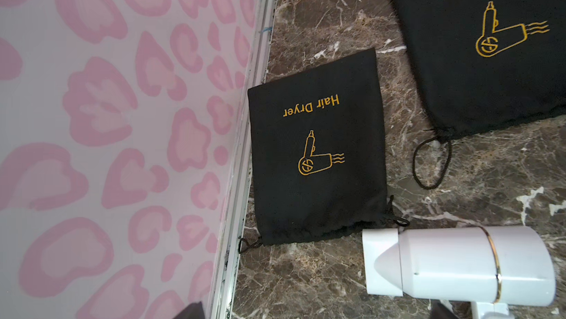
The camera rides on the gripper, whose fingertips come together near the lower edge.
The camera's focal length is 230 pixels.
What's the camera's distance to the white hair dryer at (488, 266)? Tell me briefly.
Its depth is about 203 mm.
left or right of the gripper, the white hair dryer? Tell me briefly.
I'd say right.
Suppose you drive the end effector forward by 200 mm. Would you still come up short of the black pouch at (315, 111)? Answer yes or no.
yes
Before grasping the black pouch at (315, 111), what lateral and vertical alignment move is needed? Tell me briefly.
Adjust 3 mm to the right and 16 mm up.
